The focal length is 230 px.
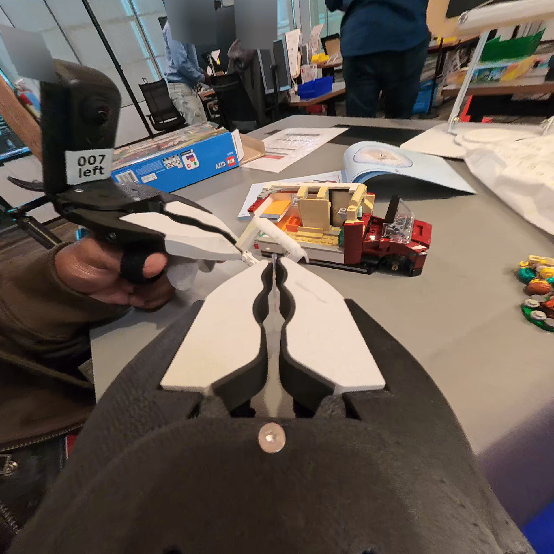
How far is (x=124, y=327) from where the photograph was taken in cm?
25.7

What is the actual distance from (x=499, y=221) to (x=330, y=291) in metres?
0.288

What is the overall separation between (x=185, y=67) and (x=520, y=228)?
327.0cm

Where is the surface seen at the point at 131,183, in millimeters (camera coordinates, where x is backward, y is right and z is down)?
(-226, -141, -91)

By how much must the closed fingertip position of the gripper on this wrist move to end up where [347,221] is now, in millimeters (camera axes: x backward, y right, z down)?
(-71, 67, -43)

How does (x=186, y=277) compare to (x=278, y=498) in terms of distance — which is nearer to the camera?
(x=278, y=498)

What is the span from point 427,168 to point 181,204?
0.340 metres

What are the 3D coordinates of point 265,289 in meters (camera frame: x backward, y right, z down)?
(-0.102, -0.005, 0.006)

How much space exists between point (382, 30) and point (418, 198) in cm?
123.1

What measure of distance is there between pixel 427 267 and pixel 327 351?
21.4cm

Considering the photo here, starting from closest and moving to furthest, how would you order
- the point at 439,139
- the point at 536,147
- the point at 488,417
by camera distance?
the point at 488,417, the point at 536,147, the point at 439,139

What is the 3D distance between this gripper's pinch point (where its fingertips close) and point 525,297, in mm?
213

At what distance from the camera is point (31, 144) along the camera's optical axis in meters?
2.064

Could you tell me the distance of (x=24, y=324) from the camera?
203 mm

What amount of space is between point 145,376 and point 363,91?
1.622 meters

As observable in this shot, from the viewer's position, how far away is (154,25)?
4.419 metres

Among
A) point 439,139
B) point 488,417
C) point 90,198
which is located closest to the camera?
point 488,417

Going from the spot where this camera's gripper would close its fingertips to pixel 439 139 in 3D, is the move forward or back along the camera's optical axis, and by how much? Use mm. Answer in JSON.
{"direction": "forward", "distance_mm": 297}

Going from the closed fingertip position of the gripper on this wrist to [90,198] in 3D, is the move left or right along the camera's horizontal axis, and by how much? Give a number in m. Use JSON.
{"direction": "left", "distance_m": 0.144}

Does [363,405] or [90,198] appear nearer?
[363,405]

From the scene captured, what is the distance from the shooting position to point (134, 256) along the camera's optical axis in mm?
177

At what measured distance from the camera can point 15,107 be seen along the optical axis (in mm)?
1952

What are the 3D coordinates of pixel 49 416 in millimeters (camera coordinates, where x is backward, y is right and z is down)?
(-191, -187, 115)

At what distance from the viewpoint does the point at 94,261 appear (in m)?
0.189

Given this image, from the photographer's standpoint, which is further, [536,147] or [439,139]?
[439,139]

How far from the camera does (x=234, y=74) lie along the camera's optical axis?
6.262 ft

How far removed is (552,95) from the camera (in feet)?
3.687
